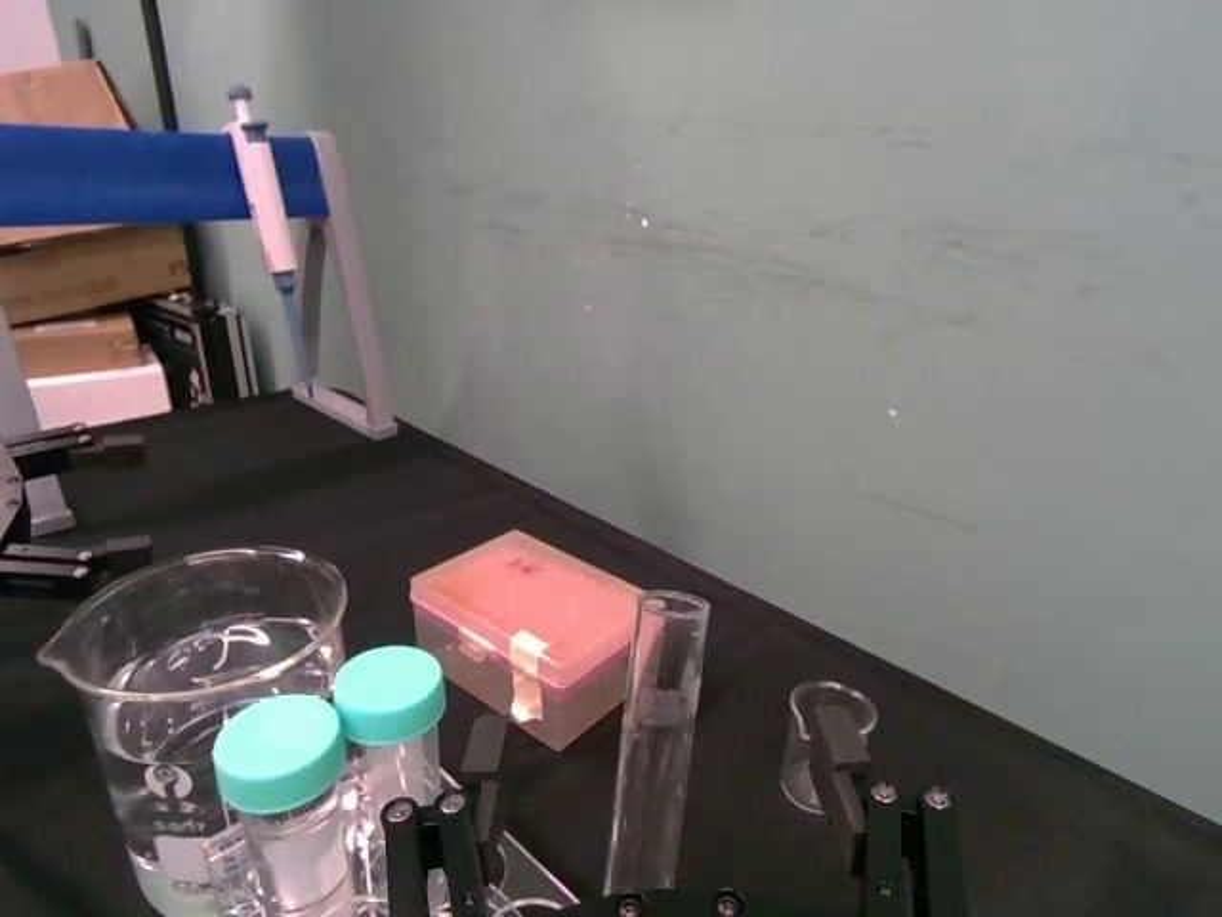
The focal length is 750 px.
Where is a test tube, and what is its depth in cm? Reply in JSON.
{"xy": [673, 619], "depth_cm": 17.9}
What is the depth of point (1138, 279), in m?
0.549
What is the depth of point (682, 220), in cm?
81.1
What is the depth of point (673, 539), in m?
0.964
